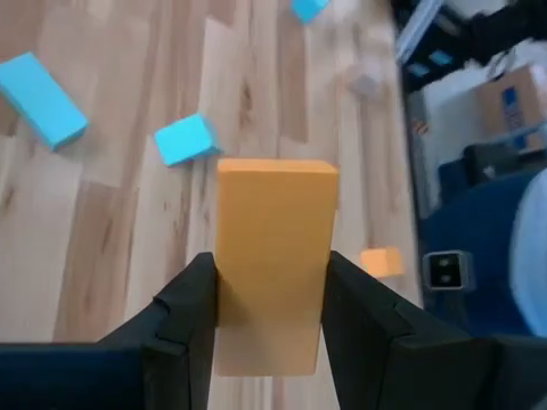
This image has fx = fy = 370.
If the teal block at (24, 83) should be pushed toward the orange block at (278, 194), do the fingers go on its left or right side in the camera image?
Answer:
left
In the picture, is moving to the teal block at (24, 83) from the centre a move towards or away from the right edge?
Answer:
away from
If a function returns true when its first argument is farther from the camera, does `check(the teal block at (24, 83), the orange block at (278, 194))` return true?
Answer:
yes
